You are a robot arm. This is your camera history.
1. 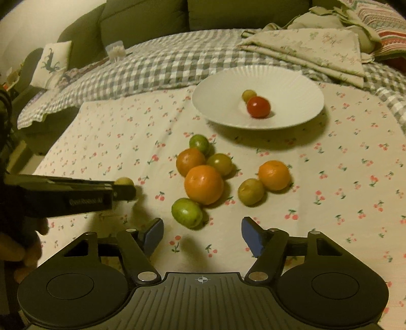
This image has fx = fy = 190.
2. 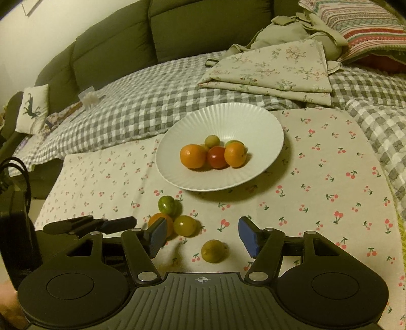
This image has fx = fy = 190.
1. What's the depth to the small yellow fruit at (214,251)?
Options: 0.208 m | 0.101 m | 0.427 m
0.208 m
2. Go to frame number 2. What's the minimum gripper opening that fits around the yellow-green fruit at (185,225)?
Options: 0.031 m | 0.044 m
0.031 m
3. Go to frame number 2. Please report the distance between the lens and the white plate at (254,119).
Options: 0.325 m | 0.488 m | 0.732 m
0.325 m
